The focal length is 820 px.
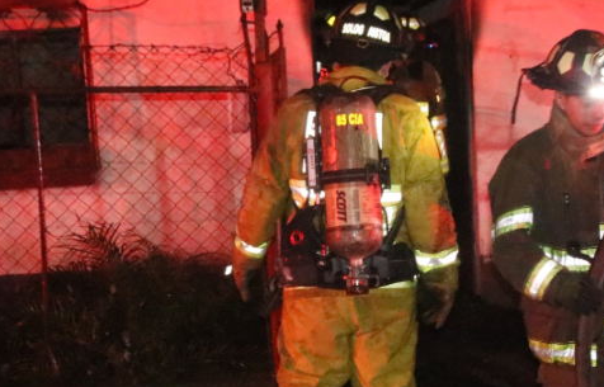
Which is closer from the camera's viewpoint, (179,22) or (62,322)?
(62,322)

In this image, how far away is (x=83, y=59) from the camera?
650cm

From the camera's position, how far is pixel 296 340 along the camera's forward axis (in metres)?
3.42

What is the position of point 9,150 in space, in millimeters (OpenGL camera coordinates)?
(-2250, 324, -6587)

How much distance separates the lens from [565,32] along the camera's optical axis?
254 inches

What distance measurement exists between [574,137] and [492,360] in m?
2.25

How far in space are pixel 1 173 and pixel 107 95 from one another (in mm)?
1000

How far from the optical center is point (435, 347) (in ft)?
18.5

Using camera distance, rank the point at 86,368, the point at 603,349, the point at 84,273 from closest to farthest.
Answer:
the point at 603,349 < the point at 86,368 < the point at 84,273

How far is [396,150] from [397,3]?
200 inches

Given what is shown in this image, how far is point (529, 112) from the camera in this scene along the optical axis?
6.51m

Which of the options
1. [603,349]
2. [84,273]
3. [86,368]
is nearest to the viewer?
[603,349]

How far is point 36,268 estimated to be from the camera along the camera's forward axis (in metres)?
6.52

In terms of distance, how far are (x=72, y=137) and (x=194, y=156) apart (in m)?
0.99

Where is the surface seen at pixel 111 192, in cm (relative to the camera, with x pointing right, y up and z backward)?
(-149, 0, -658)

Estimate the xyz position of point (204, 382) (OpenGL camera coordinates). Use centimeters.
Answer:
(-56, -111, -478)

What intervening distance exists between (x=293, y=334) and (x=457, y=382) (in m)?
1.83

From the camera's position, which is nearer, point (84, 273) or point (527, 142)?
point (527, 142)

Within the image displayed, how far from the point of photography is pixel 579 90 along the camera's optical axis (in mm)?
3297

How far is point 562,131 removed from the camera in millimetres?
3432

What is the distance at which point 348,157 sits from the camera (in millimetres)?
3094

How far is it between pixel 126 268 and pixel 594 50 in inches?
135

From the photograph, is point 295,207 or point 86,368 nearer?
point 295,207
